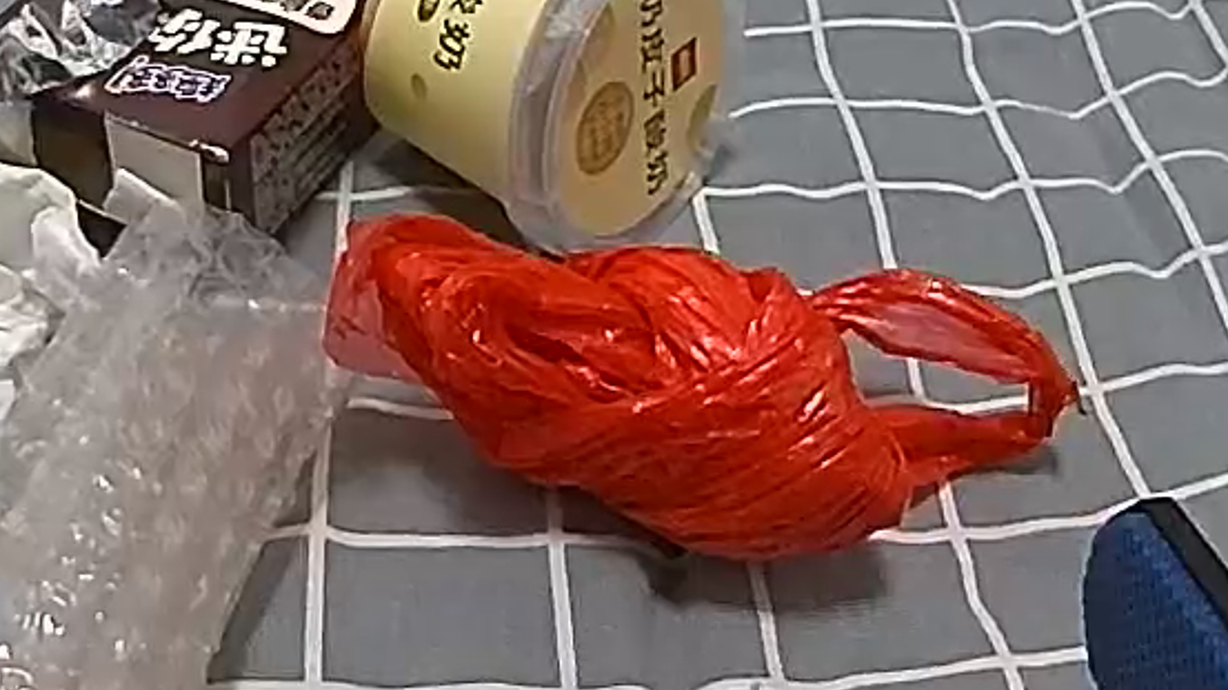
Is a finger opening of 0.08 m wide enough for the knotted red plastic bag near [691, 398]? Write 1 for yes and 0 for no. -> 1
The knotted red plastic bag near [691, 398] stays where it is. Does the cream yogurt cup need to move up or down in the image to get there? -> down
